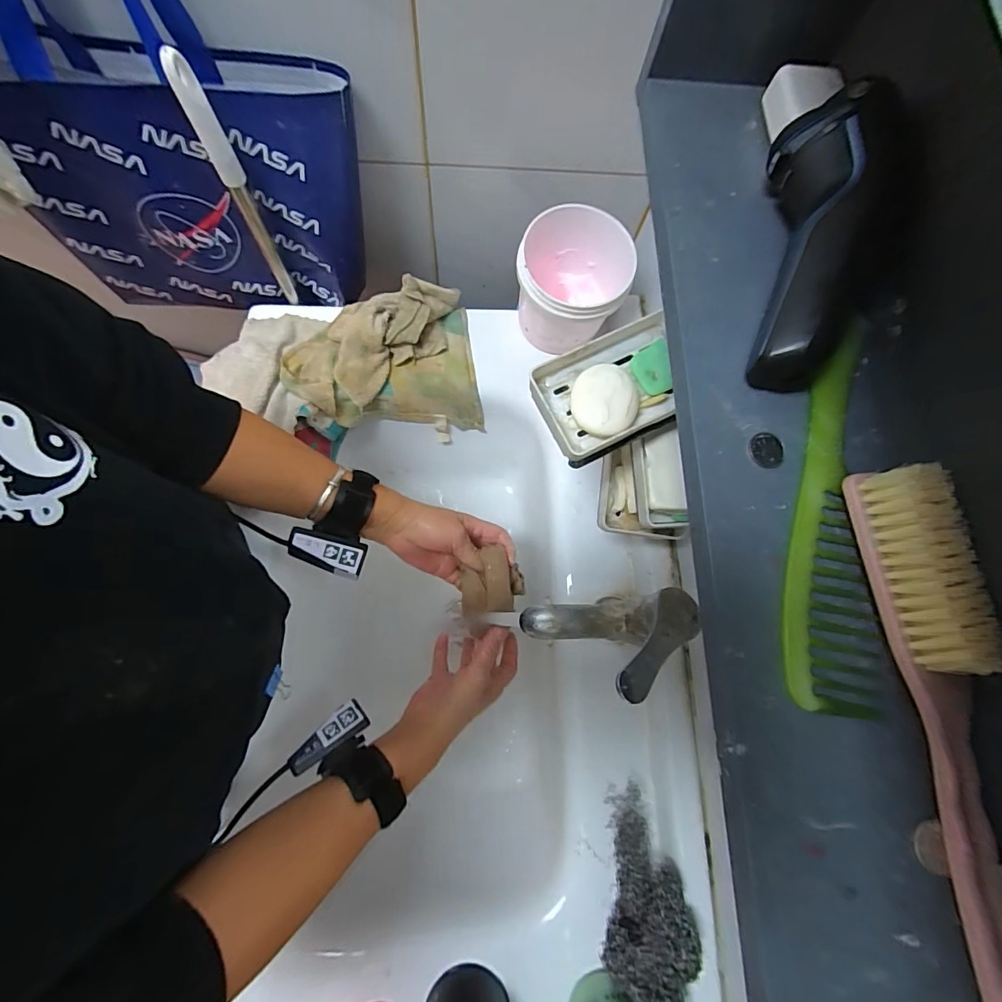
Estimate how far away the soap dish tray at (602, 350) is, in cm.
35.7
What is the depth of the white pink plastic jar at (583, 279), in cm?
52.9
